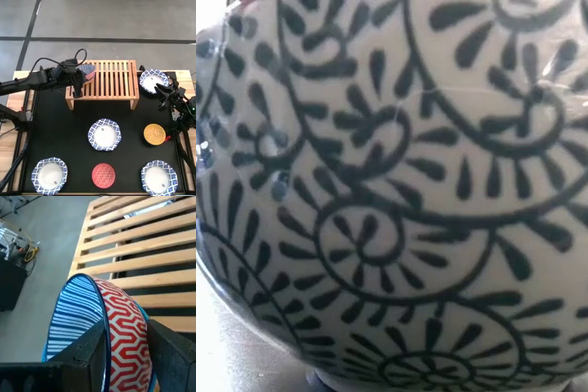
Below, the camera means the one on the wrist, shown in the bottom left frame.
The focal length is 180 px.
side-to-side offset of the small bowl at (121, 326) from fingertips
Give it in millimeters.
5 mm to the left
